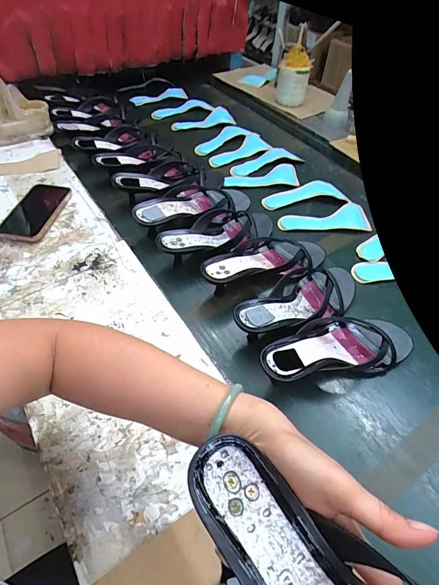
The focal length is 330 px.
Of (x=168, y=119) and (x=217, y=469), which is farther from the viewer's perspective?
(x=168, y=119)

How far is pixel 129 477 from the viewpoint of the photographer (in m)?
0.37

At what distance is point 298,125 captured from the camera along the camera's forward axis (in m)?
1.02

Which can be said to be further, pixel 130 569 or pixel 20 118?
pixel 20 118

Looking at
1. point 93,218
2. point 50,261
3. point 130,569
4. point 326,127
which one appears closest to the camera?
point 130,569

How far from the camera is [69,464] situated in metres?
0.38

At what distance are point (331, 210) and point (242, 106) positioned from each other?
0.61 metres

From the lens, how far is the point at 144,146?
2.728ft

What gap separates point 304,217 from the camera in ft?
2.48

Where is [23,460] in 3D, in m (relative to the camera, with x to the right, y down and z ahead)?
(-0.612, 0.523, 1.039)

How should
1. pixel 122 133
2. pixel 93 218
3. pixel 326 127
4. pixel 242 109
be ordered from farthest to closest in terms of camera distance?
1. pixel 242 109
2. pixel 326 127
3. pixel 122 133
4. pixel 93 218

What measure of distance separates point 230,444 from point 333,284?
15.23 inches

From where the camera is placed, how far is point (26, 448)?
3.483 feet

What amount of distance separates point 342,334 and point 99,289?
0.40 meters

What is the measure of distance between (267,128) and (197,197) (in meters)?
0.56

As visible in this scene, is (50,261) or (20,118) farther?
(20,118)

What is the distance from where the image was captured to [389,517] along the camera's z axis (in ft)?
0.65

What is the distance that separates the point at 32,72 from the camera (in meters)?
1.01

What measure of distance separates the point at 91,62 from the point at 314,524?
170.2cm

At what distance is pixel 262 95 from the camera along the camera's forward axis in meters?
1.30

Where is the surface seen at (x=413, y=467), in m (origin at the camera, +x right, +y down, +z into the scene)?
(0.241, 0.217, 0.414)

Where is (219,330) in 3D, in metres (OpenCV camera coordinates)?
(0.000, 0.061, 0.532)

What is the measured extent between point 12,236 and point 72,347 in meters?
0.42
